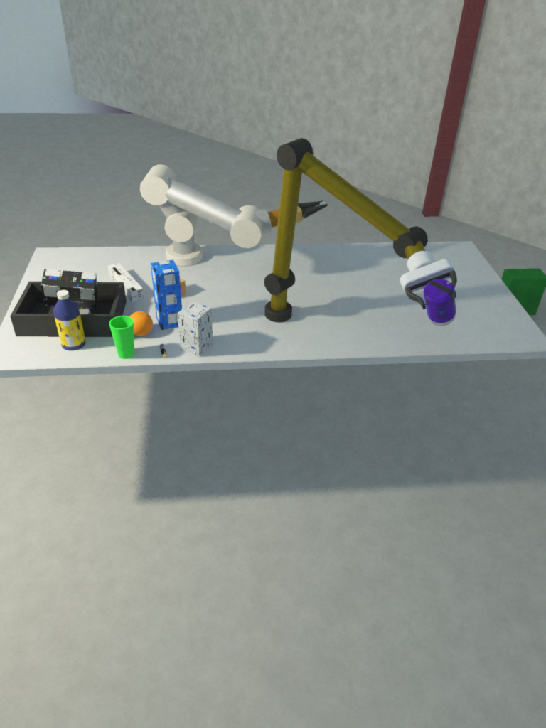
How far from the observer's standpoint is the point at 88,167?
15.090ft

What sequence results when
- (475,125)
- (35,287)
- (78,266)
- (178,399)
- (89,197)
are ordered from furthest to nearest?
(89,197), (475,125), (178,399), (78,266), (35,287)

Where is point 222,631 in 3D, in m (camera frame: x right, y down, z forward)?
(-0.147, 0.785, 1.752)

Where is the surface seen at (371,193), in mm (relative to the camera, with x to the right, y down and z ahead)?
(721, -1246, 4372)

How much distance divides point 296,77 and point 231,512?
348.2 cm

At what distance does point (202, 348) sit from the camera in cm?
175.4

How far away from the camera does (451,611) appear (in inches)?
71.81

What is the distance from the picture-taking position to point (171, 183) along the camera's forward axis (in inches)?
79.07

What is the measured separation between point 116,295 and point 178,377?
2.771ft

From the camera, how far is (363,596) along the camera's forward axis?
6.087 feet

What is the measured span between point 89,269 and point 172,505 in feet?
2.916

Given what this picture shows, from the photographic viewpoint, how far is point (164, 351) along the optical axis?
1.745m

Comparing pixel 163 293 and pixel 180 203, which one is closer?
pixel 163 293

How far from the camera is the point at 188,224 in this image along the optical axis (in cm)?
207.4

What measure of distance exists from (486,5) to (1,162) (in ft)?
11.690

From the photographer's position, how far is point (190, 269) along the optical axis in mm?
2152

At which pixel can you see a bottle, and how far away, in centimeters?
[69,323], 169.7 centimeters
